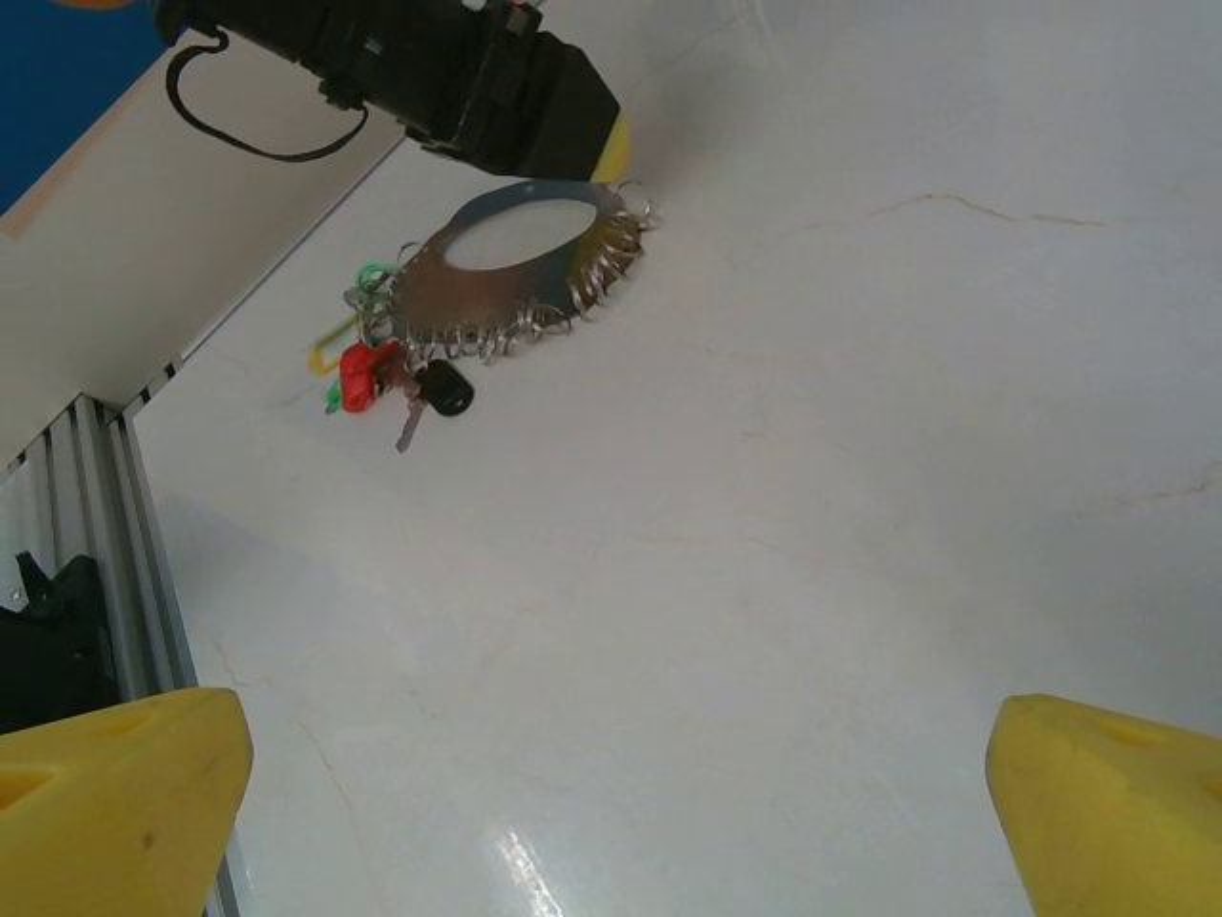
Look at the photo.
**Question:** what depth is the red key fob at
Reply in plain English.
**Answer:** Close to 43.6 cm.

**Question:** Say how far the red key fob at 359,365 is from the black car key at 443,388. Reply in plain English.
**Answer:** Looks like 6.9 cm.

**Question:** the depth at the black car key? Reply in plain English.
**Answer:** About 40.1 cm from the camera.

